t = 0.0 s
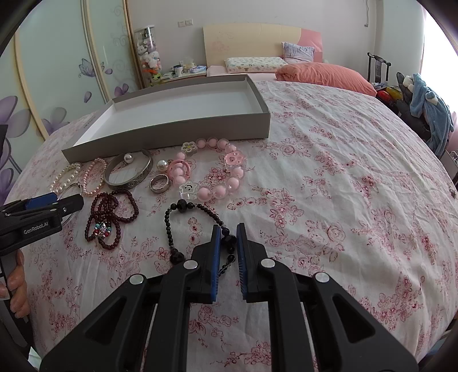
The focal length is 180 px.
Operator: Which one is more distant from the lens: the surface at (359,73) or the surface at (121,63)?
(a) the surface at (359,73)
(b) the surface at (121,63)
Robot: a
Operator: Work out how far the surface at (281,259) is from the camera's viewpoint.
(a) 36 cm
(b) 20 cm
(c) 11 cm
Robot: c
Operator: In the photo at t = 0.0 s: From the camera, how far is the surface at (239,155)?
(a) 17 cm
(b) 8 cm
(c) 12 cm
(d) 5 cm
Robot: a
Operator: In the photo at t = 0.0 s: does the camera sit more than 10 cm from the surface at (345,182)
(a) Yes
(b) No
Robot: a
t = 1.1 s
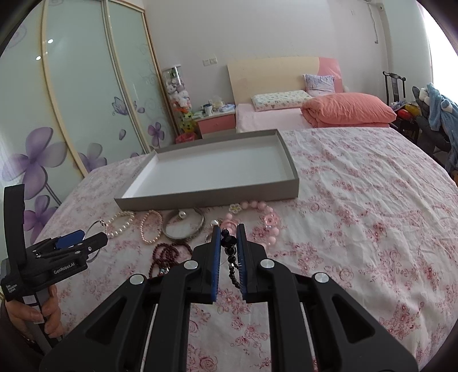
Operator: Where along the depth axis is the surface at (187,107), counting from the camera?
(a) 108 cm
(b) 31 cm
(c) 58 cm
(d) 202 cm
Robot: d
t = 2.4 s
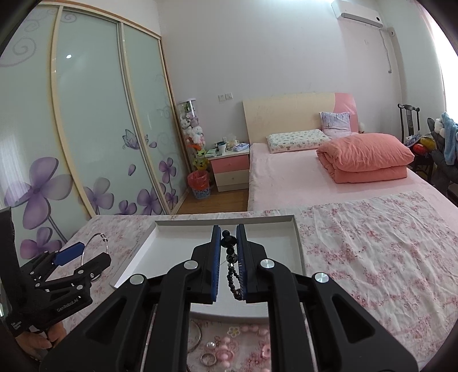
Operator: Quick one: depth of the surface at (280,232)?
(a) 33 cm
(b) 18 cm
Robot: a
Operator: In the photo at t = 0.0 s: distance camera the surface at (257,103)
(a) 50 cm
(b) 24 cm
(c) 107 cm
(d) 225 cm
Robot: b
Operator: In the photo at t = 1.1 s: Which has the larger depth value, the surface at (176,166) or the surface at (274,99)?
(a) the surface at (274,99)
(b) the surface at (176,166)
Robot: a
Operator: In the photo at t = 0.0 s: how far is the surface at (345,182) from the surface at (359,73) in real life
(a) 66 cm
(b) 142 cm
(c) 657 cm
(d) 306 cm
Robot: d
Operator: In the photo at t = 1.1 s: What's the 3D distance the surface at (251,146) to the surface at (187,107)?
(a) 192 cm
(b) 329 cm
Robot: a
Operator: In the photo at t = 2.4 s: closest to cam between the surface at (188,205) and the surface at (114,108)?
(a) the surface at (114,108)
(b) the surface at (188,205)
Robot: a
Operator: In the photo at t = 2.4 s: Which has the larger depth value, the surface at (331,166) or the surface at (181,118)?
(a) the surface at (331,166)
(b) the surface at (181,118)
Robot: b
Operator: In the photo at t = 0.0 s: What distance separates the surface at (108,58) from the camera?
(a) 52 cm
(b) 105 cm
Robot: b
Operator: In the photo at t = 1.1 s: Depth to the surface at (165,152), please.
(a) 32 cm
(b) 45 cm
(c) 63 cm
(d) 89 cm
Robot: b
